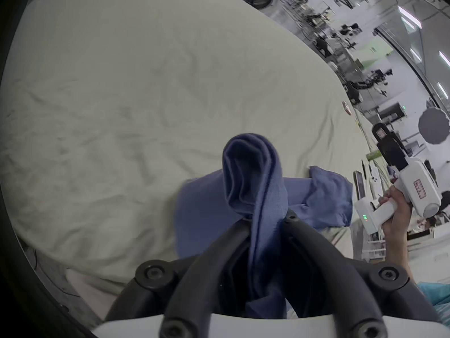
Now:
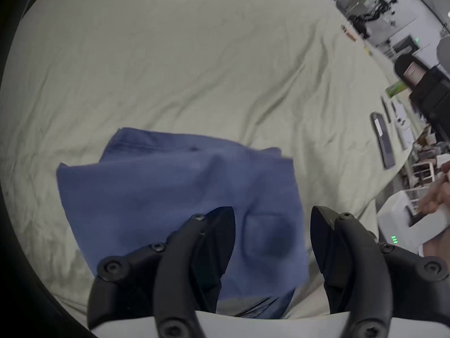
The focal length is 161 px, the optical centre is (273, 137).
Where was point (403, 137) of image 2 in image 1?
[374, 190]
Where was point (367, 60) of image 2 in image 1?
[356, 131]
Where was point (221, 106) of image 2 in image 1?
[290, 155]
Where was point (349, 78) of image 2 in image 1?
[343, 147]
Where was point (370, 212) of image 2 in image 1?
[347, 236]
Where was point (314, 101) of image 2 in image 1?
[325, 160]
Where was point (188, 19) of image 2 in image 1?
[270, 92]
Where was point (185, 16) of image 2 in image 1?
[268, 89]
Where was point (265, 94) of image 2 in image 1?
[306, 152]
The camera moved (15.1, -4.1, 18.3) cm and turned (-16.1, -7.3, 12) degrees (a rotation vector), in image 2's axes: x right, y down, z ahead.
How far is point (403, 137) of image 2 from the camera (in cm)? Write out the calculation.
Same point in image 1: (374, 190)
Lens distortion: too large to triangulate
Depth by eye ~ 49.3 cm
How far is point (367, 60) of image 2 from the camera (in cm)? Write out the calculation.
Same point in image 1: (356, 131)
Lens distortion: too large to triangulate
Depth by eye ~ 60.8 cm
